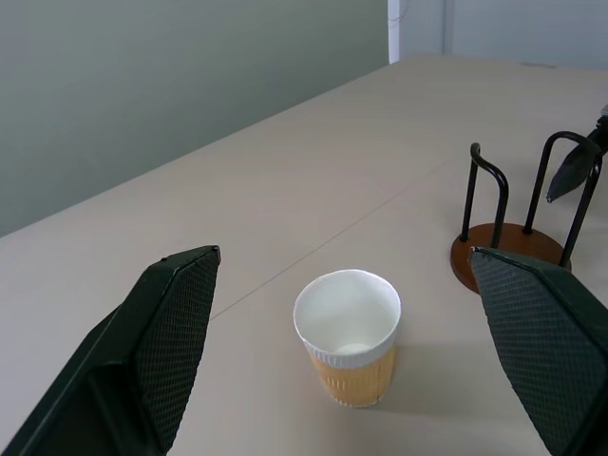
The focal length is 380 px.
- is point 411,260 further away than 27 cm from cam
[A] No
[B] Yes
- B
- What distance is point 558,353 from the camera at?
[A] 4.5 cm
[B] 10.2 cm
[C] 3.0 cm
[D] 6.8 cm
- D
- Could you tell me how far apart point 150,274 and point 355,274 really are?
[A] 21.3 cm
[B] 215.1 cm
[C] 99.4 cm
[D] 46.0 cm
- A
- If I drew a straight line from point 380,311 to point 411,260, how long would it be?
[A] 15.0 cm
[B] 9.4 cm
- A
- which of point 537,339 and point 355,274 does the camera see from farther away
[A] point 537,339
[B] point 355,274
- B
